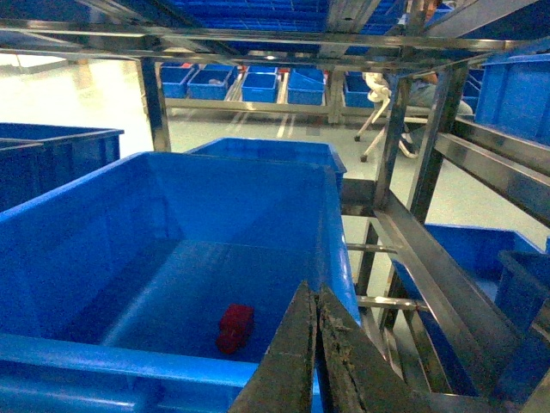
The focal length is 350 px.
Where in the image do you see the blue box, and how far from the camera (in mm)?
(129, 361), 171 mm

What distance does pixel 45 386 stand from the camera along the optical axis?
181 millimetres

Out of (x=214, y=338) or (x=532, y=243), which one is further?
(x=532, y=243)

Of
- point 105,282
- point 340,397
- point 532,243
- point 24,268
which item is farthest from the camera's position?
point 532,243

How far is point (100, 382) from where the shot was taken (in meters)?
0.18

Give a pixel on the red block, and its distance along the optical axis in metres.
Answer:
(234, 327), 0.396 metres

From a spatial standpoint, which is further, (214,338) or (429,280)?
(429,280)

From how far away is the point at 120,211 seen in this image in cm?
51.3

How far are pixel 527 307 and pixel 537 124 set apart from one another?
0.39m

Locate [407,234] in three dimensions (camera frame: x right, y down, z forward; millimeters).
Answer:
(293, 45, 786)

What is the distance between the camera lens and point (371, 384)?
0.07m

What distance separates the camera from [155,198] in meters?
0.60

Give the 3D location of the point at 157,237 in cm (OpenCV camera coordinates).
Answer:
(-22.4, 4.3, 63.4)

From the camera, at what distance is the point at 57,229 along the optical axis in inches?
15.04

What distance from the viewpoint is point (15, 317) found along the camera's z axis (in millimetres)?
336

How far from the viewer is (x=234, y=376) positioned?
164 mm

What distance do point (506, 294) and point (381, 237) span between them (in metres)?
0.29

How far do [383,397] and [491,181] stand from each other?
0.66 m

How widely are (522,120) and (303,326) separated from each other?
906 millimetres
